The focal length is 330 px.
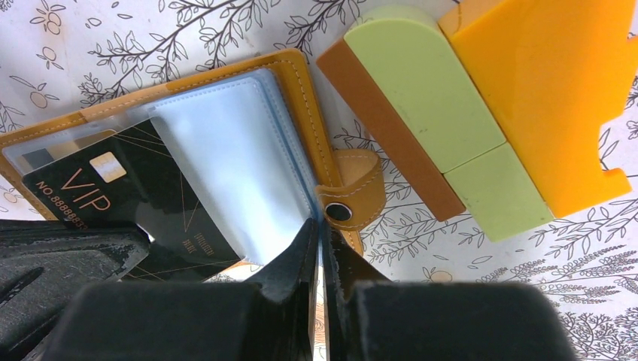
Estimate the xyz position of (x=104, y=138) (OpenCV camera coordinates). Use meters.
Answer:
(-0.089, -0.019, 0.132)

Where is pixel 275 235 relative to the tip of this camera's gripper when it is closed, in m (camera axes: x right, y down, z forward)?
(-0.022, 0.006, 0.009)

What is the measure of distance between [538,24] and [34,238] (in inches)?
6.89

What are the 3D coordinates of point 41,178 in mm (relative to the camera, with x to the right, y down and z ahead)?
(-108, -2, 123)

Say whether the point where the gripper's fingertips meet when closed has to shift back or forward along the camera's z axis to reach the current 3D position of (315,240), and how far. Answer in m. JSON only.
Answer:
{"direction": "back", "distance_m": 0.037}

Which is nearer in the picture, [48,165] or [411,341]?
[411,341]

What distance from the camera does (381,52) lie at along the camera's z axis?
79 mm

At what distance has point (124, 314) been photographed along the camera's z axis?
31 millimetres

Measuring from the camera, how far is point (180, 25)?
118 millimetres

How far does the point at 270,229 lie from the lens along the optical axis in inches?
6.16

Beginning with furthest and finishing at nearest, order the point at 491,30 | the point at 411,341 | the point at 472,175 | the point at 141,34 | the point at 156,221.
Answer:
the point at 156,221 > the point at 141,34 > the point at 472,175 > the point at 491,30 > the point at 411,341

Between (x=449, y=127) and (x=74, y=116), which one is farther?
(x=74, y=116)

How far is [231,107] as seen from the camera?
0.12 m

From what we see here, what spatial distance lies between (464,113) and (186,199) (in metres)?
0.12

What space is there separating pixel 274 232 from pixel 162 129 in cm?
6.7

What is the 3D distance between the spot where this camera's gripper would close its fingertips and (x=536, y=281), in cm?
10.6

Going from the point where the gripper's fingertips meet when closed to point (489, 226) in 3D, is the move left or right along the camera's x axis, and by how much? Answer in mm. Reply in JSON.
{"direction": "right", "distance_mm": 53}

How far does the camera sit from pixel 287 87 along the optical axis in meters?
0.12

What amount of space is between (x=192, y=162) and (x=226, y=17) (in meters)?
0.06

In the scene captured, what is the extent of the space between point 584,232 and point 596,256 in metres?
0.02

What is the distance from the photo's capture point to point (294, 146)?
12.5 cm

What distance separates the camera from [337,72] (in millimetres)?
85

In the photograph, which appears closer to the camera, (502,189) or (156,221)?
(502,189)

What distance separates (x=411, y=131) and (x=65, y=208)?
0.14 metres

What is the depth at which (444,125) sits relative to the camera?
0.283 feet

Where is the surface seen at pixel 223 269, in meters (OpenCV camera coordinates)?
(-0.053, 0.046, 0.175)

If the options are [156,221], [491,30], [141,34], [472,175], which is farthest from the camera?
[156,221]
